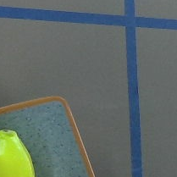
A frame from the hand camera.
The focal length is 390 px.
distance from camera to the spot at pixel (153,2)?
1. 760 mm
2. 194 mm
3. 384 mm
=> 3.
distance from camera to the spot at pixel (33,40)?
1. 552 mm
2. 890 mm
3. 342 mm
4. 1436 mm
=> 3.
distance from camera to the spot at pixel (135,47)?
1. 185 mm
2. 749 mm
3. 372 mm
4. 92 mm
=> 3.
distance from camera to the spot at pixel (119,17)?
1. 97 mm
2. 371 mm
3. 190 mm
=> 2.
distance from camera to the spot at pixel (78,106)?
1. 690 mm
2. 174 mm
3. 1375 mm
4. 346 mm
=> 4.
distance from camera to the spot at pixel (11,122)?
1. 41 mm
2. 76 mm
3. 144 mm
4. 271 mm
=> 4.
